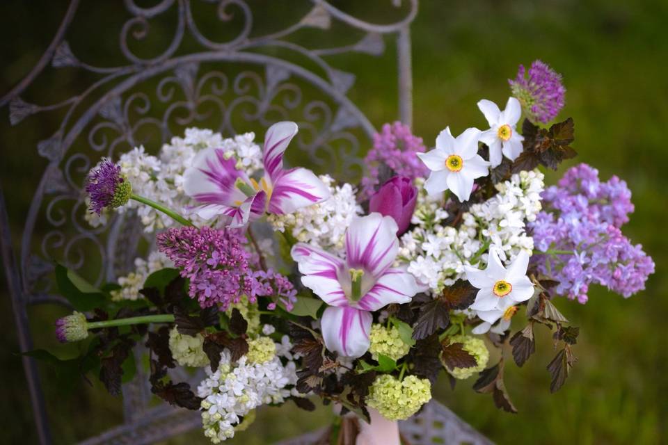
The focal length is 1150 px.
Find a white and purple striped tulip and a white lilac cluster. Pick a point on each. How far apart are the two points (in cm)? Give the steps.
White and purple striped tulip: pixel (356, 281), depth ≈ 91.9 cm
White lilac cluster: pixel (174, 168), depth ≈ 96.9 cm
Difference in the image plane ≈ 17.9 cm
Depth difference = 96.9 - 91.9 = 5.0 cm
Total distance = √(difference in the image plane² + depth difference²) = √(17.9² + 5.0²) = 18.6 cm
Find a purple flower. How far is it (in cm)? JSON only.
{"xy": [249, 191], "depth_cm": 93.1}
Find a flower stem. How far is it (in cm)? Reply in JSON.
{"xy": [131, 321], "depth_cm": 94.1}
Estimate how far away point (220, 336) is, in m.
0.92
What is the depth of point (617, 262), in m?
0.96
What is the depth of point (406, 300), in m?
0.91
